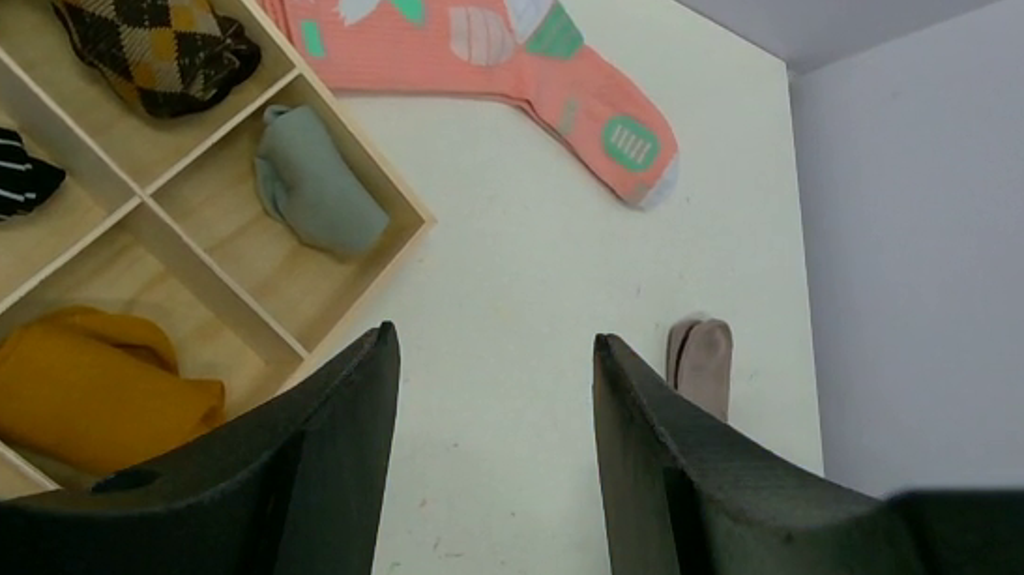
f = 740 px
Input: With scissors working up from the picture's bottom, which of the sock seen at (373, 29) or the grey-green roll do they reach first?
Output: the grey-green roll
Input: Before grasping, the arm should get the grey-green roll into the image centre. Should the camera yaw right or left?
Output: left
